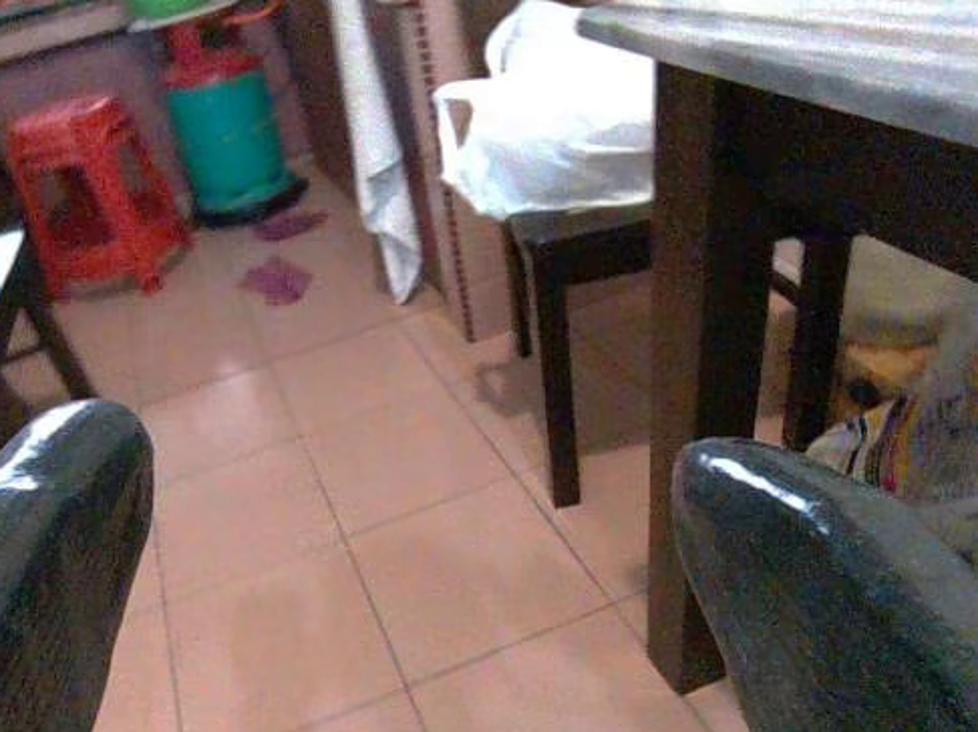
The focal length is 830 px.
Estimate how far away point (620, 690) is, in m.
0.944
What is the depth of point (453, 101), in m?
1.004
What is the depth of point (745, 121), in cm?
51.3
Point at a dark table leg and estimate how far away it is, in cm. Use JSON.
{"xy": [711, 256], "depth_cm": 57.5}
